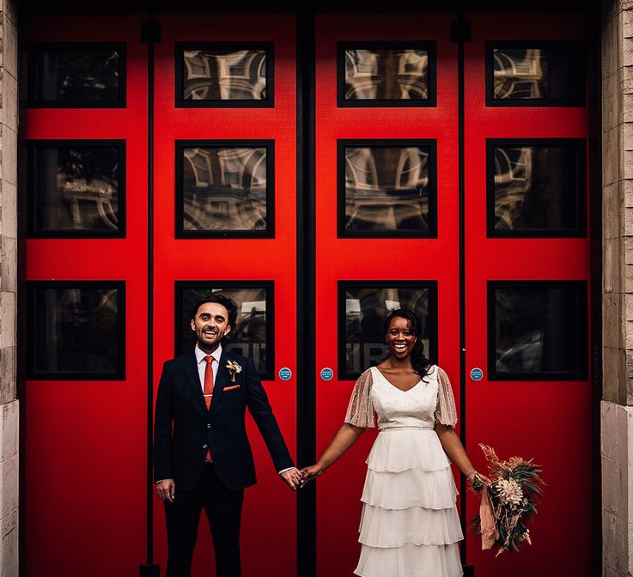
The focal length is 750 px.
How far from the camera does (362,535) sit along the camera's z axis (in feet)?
13.9

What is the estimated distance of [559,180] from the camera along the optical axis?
5.03 metres

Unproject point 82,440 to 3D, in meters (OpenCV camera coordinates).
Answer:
(-1.55, 1.00, 4.95)

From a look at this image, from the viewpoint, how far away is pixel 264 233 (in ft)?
16.3

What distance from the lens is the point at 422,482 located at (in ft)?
13.6

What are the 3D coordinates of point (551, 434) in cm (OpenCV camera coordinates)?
(156, 96, 497)

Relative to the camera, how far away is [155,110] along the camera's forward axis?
4999mm

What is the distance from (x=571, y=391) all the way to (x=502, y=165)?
1572 mm

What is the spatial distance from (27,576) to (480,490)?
301cm

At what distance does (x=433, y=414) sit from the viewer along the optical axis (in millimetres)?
4242

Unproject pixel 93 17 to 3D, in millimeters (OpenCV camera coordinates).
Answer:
(-1502, -1823, 5013)

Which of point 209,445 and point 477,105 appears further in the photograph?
point 477,105

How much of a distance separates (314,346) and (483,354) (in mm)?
1112

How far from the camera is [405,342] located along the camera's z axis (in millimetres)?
4239

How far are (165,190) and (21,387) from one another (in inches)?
62.8

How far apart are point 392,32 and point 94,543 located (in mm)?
3940

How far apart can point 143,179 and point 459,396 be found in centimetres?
255

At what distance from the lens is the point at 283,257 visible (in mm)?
4974

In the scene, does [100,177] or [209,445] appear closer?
[209,445]

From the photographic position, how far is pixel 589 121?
4.96 metres

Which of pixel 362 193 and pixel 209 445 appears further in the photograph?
pixel 362 193
